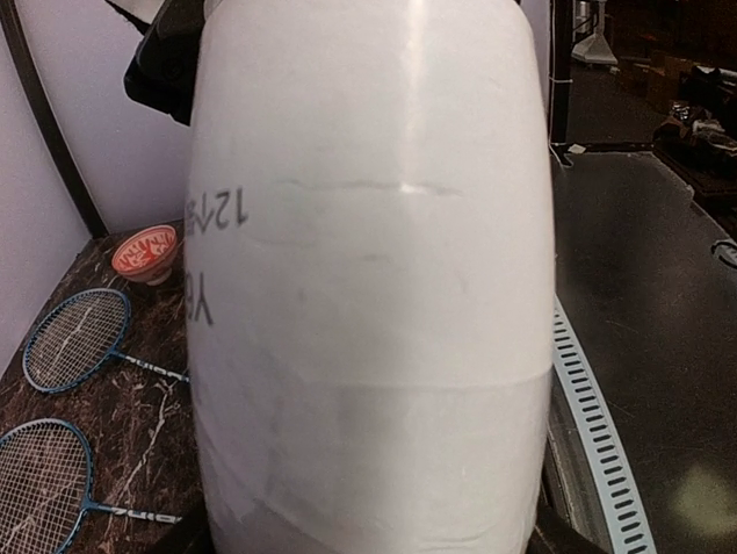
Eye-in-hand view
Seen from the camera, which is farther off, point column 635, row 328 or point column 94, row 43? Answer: point column 94, row 43
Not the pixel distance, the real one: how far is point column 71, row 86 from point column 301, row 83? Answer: approximately 883 mm
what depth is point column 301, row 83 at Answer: approximately 46 mm
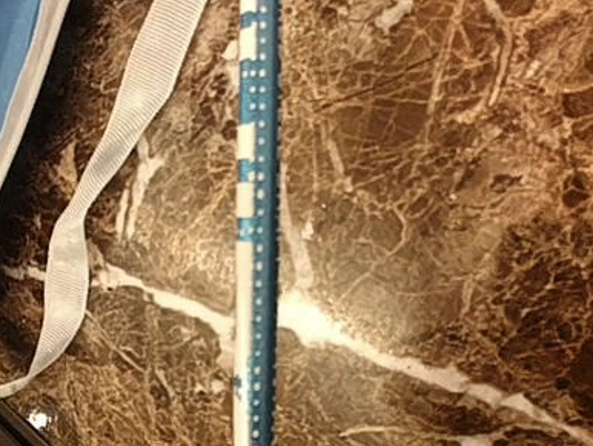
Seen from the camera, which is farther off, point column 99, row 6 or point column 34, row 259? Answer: point column 34, row 259
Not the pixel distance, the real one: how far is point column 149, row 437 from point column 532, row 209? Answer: approximately 144 mm
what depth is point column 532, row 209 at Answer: approximately 110 mm
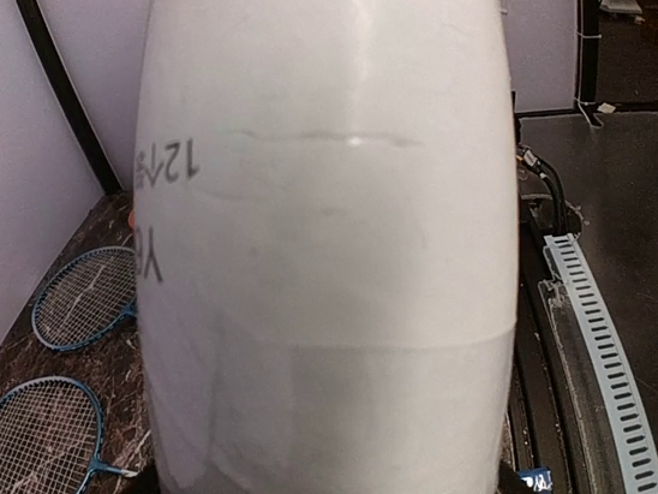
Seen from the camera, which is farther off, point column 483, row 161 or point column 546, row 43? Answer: point column 546, row 43
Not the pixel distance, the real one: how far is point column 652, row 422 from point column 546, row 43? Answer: approximately 614 mm
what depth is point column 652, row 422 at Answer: approximately 256 mm
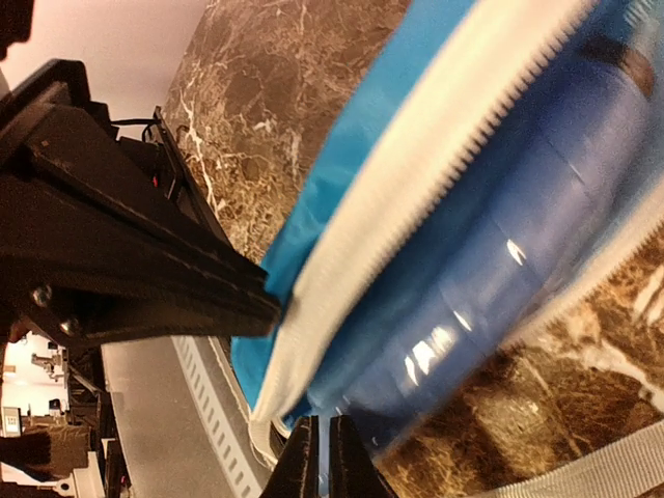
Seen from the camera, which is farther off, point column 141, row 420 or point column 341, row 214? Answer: point column 141, row 420
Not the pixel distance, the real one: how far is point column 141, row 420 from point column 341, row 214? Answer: approximately 456 mm
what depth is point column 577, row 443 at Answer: approximately 76 mm
